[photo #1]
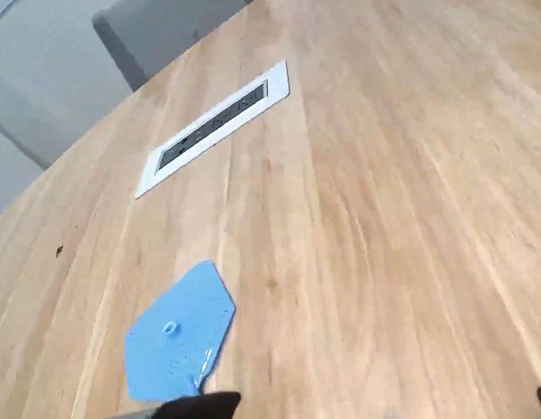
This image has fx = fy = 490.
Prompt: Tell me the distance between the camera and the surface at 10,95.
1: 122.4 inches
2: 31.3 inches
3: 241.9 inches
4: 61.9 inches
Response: 1

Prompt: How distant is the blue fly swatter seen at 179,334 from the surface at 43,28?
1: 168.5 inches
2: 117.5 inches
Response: 2

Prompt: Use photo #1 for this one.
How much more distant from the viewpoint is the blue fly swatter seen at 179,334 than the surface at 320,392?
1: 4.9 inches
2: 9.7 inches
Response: 1

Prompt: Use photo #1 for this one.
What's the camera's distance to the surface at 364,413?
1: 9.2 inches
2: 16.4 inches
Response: 1

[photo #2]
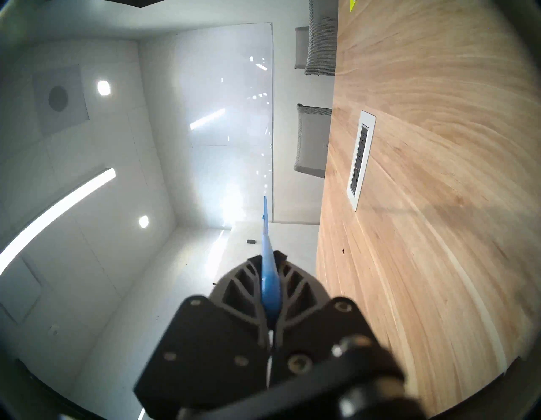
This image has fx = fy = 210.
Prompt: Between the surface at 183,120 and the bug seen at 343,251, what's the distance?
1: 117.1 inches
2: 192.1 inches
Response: 1

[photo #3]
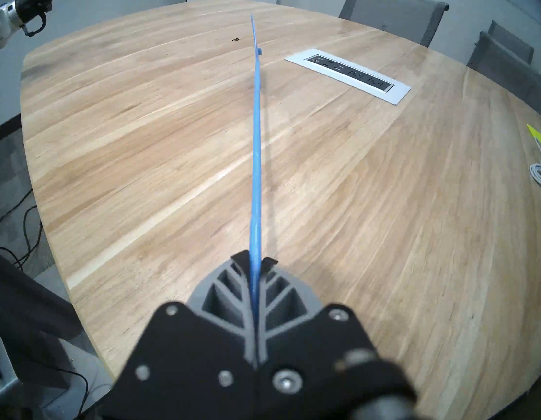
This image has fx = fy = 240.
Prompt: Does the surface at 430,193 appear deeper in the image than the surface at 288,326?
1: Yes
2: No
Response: 1

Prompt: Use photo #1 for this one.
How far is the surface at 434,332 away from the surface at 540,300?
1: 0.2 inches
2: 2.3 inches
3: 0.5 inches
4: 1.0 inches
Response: 2

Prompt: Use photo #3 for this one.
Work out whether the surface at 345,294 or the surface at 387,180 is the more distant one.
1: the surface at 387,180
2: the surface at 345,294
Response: 1

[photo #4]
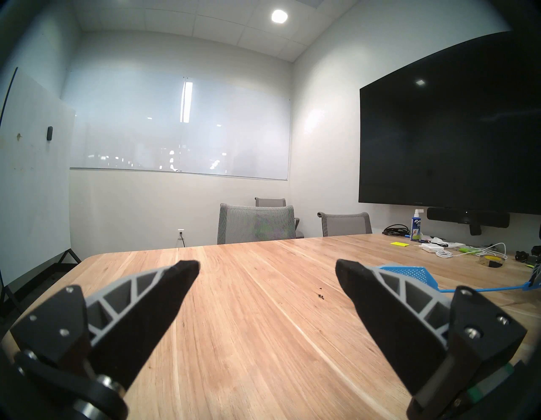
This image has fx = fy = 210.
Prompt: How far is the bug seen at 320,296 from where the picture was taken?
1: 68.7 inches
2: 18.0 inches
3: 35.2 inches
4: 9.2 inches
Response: 2

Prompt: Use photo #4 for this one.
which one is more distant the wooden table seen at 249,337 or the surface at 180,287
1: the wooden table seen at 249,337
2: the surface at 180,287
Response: 1

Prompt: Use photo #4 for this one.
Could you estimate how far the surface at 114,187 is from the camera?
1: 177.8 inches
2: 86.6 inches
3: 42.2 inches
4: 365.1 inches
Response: 2

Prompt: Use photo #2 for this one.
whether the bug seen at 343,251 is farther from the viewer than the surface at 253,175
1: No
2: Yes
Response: 1

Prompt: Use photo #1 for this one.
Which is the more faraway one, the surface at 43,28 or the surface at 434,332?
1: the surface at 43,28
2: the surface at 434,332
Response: 1

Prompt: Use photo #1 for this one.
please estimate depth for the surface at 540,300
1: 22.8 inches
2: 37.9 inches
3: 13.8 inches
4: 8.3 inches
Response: 4

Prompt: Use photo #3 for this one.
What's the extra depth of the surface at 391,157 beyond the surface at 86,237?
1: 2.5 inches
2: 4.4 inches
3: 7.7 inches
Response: 2

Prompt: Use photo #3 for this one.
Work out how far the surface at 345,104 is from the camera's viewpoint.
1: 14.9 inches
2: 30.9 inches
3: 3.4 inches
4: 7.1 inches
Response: 1

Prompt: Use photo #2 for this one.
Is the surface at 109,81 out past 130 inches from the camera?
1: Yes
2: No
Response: 2

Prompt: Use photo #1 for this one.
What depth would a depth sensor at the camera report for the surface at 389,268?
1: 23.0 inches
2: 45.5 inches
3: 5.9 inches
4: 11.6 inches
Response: 4

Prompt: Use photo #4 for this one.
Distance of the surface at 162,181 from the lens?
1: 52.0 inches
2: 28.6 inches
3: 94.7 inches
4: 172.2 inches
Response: 3

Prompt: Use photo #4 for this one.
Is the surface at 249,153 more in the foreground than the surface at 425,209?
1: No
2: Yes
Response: 1

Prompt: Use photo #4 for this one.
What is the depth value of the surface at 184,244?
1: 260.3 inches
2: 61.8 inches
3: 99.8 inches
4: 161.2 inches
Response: 3

